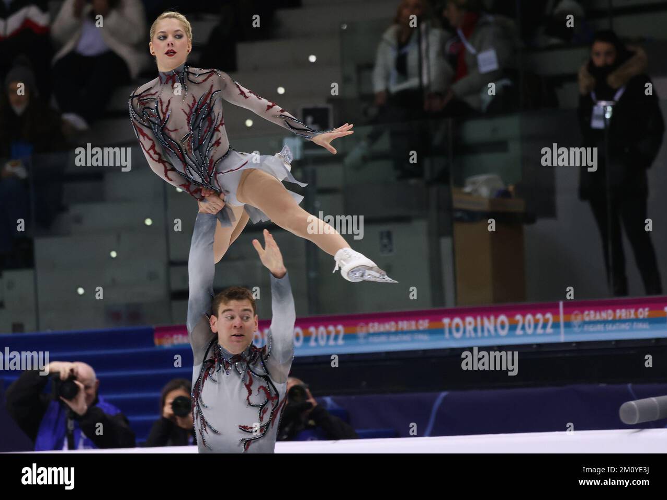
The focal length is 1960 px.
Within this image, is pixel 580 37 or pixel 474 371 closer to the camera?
pixel 474 371

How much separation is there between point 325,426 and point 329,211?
280cm

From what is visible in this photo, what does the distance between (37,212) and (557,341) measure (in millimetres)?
4268

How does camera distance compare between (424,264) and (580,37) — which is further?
(580,37)

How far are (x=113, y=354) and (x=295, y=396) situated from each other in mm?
3578

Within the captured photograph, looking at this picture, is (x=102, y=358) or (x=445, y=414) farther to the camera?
(x=102, y=358)

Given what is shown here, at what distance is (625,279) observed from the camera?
11.4 m

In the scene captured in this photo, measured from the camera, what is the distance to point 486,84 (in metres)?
13.2

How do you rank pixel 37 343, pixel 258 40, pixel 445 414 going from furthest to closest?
1. pixel 258 40
2. pixel 37 343
3. pixel 445 414

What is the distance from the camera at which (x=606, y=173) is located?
11.6 metres

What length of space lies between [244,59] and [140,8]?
1.47 metres

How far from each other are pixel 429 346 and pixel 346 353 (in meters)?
0.60

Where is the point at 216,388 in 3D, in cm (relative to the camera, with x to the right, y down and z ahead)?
(-39, 46, 655)

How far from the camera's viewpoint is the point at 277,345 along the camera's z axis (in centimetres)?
655

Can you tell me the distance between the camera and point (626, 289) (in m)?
11.4

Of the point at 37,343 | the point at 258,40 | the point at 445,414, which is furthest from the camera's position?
the point at 258,40

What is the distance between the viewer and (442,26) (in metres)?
13.6

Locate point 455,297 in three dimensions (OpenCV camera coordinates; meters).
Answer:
(0.74, 0.29, 11.98)

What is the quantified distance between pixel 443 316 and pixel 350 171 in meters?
1.15

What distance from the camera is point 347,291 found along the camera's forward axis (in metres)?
12.3

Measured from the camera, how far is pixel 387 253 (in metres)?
12.0

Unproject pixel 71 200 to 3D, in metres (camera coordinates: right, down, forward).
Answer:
(-1.86, -0.35, 13.89)

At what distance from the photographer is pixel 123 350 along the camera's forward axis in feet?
43.8
